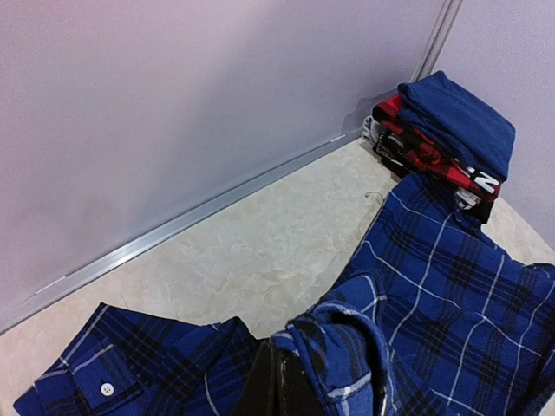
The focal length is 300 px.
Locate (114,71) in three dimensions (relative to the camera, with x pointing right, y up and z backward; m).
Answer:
(-0.124, 0.102, -0.188)

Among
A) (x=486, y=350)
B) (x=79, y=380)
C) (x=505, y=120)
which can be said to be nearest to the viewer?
(x=79, y=380)

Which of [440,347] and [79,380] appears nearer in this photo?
[79,380]

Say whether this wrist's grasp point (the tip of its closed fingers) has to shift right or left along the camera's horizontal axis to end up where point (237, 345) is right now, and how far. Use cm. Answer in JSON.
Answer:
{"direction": "left", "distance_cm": 3.3}

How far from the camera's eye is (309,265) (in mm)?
345

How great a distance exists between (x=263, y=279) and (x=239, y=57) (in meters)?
0.24

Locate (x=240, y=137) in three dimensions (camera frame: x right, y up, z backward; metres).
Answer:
(-0.042, 0.081, -0.353)

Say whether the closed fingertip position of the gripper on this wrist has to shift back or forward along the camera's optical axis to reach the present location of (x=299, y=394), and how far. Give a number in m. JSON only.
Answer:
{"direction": "back", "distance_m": 0.031}

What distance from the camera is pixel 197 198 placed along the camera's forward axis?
0.37 m

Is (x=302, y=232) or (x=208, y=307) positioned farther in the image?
(x=302, y=232)

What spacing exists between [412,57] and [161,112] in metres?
0.54

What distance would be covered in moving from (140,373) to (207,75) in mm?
290

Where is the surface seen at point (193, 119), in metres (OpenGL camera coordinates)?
(-0.082, 0.085, -0.281)

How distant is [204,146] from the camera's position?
0.32 meters

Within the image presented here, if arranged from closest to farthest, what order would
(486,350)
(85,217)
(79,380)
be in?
(79,380)
(85,217)
(486,350)

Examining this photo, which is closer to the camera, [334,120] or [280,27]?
[280,27]

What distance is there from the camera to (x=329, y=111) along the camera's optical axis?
0.45m

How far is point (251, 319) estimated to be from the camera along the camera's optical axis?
291mm

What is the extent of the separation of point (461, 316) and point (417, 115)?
30.4 centimetres

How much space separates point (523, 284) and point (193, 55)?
0.50 metres

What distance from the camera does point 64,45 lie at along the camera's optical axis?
0.478 feet

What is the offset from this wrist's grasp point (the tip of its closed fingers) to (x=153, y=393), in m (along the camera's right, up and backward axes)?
(-0.104, -0.109, -0.109)

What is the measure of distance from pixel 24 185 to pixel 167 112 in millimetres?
147

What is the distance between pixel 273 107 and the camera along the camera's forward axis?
1.162 feet

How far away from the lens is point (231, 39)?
9.53 inches

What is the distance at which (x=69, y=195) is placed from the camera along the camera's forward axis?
0.750 feet

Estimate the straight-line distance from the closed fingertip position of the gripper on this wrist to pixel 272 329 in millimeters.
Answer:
210
